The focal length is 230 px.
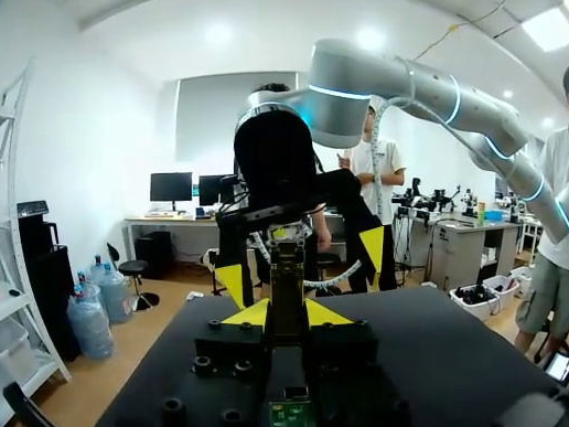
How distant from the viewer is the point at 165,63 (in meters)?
2.18

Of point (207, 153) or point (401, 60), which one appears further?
point (207, 153)

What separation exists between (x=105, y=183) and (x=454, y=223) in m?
3.31

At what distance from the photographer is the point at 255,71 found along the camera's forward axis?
2682 millimetres

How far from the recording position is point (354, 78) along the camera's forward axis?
0.877ft

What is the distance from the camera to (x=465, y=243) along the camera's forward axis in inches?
56.01

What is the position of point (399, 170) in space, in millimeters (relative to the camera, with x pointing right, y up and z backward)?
(859, 321, -1561)

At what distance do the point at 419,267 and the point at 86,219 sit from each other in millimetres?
3461

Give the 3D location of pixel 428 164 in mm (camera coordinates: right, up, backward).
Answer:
(1906, 645, -2607)

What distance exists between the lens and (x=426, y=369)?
262mm

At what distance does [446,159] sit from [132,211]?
4.11 metres

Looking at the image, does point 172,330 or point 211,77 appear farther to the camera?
point 211,77

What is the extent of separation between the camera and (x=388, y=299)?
1.734 ft

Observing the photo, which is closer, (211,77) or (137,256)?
(137,256)

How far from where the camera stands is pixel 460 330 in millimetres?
332

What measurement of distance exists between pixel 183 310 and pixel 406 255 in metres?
2.48

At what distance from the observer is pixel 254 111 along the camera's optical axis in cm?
18.2
